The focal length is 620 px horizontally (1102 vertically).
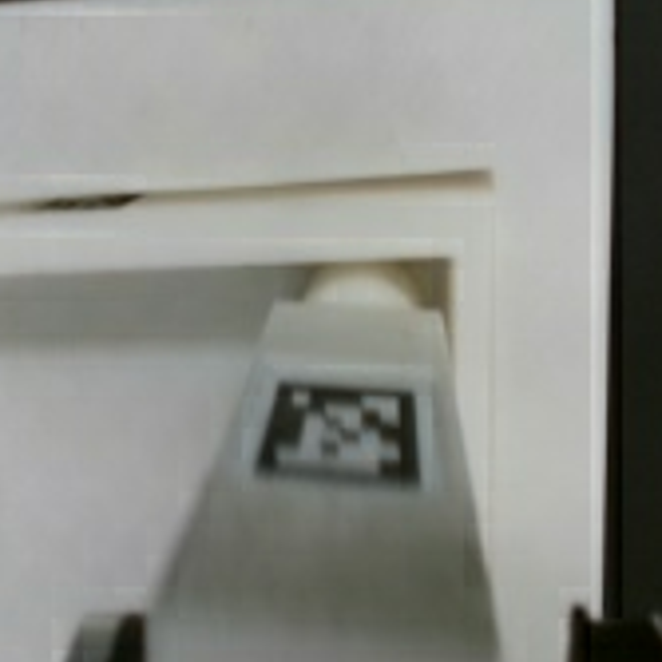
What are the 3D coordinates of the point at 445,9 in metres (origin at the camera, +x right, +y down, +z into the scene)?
(0.020, -0.031, 0.107)

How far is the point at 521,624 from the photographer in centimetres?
12.0

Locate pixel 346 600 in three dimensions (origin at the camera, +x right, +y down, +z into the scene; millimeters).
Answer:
(2, 16, 66)

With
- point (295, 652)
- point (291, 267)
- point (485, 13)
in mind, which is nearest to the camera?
point (295, 652)

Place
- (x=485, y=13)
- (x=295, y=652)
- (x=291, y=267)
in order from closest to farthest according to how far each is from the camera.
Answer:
(x=295, y=652) → (x=485, y=13) → (x=291, y=267)

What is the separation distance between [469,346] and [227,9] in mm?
55

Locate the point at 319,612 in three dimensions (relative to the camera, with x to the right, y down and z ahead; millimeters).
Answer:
(-1, 17, 65)

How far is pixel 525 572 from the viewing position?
0.118m

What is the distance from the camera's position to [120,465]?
151mm

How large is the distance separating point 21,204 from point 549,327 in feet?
0.323

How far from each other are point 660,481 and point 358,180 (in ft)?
0.274

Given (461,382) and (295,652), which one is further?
(461,382)

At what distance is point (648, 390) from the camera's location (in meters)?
0.140

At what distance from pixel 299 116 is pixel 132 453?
69 mm

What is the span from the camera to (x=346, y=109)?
0.110m

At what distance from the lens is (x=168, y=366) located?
0.147 metres

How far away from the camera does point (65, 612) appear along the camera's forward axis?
0.158 m

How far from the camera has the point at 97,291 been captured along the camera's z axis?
5.75 inches

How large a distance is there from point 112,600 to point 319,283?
7.5 centimetres

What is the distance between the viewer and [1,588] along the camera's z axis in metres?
0.158

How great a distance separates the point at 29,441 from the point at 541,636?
0.119 m

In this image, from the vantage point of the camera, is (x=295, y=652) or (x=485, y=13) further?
(x=485, y=13)
